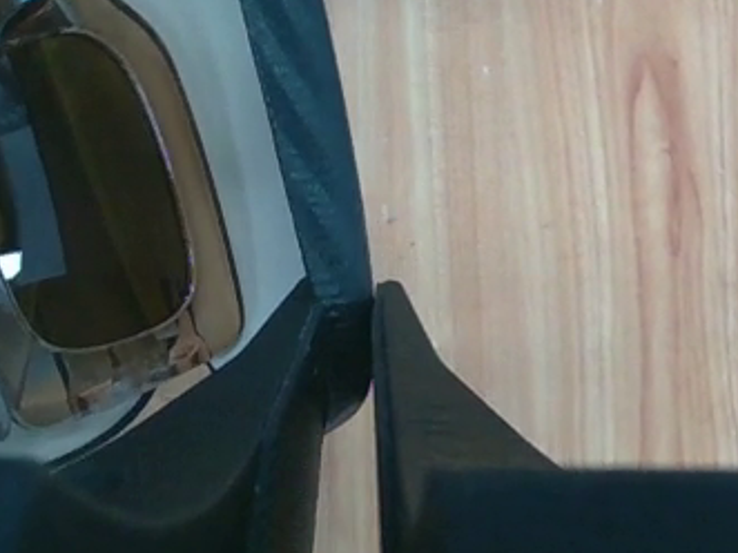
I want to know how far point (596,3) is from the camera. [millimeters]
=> ~227mm
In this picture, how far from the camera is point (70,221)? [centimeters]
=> ~14.9cm
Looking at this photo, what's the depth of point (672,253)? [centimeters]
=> ~24.0cm
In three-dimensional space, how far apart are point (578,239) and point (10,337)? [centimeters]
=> ~13.4cm
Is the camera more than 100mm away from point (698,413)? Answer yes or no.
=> yes
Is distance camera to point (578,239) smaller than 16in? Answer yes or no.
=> yes
